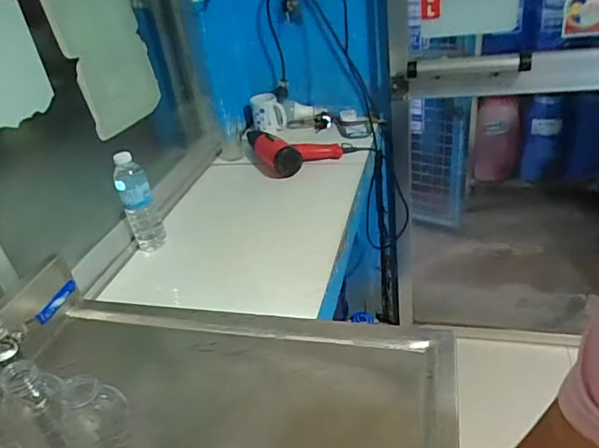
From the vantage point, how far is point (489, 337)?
5.441ft

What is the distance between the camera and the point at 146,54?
1.095 meters

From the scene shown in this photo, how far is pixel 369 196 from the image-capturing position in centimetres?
139.4

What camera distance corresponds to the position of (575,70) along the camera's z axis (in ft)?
4.529

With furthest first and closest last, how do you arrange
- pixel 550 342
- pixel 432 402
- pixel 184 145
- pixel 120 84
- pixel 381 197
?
pixel 550 342, pixel 381 197, pixel 184 145, pixel 120 84, pixel 432 402

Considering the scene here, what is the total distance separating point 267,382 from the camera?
627 millimetres

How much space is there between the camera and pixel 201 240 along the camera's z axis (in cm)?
108.7

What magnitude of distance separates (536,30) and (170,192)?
1.641 metres

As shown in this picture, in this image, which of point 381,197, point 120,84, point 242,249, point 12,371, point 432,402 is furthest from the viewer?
point 381,197

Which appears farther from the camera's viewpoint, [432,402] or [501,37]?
[501,37]

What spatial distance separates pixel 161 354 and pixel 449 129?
183.1cm

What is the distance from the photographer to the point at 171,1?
1298 millimetres

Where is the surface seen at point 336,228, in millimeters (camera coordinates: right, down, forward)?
(89, 12, 1173)

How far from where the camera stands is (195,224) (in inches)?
42.97

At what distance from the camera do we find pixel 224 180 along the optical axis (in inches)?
48.29

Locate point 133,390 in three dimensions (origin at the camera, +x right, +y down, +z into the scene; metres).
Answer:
(-0.235, 0.236, 0.677)

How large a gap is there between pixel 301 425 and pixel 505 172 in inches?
93.50

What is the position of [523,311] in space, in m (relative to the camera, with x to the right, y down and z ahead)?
(0.918, 0.359, 1.969)

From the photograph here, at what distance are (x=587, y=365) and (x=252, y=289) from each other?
877 millimetres

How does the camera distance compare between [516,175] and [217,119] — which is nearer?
[217,119]

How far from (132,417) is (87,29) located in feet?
2.324

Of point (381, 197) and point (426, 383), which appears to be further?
point (381, 197)

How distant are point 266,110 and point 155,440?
1013 mm
